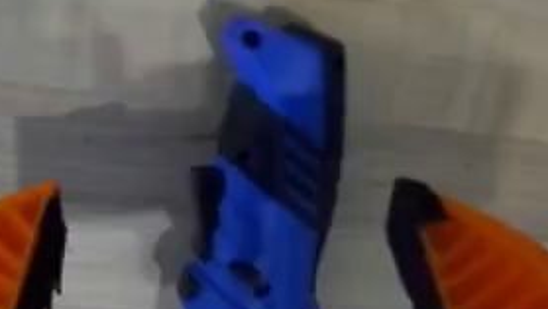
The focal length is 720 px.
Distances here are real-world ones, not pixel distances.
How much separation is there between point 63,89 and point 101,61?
0.02 meters

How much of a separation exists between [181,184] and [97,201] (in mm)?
34

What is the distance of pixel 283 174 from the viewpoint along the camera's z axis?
0.814 ft

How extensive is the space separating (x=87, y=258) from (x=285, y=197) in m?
0.09

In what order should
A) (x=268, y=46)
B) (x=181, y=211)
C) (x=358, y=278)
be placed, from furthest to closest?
(x=358, y=278)
(x=181, y=211)
(x=268, y=46)

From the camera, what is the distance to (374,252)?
30.6 cm

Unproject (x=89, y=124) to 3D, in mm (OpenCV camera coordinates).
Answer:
(-70, -11, 266)

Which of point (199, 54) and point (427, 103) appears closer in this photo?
point (199, 54)

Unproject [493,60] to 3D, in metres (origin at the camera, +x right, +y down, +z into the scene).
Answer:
(0.086, -0.037, 0.293)

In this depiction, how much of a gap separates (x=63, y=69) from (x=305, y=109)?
0.294 ft

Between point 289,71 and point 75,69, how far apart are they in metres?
0.08

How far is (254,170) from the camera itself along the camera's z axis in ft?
0.81

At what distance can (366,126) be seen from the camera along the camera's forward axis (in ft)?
0.95

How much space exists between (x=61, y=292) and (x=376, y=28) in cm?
16.0

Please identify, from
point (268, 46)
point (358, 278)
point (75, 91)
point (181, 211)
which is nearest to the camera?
point (268, 46)

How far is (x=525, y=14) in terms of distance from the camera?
0.29 m

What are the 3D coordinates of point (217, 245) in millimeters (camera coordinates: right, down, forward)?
(-21, 32, 254)

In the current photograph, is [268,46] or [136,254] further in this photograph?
[136,254]

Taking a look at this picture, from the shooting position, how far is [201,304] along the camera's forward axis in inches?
10.08

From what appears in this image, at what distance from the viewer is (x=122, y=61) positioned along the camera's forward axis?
262 millimetres

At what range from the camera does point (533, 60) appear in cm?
29.6

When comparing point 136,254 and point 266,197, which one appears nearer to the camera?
point 266,197

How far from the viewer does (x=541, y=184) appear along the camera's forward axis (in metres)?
0.31
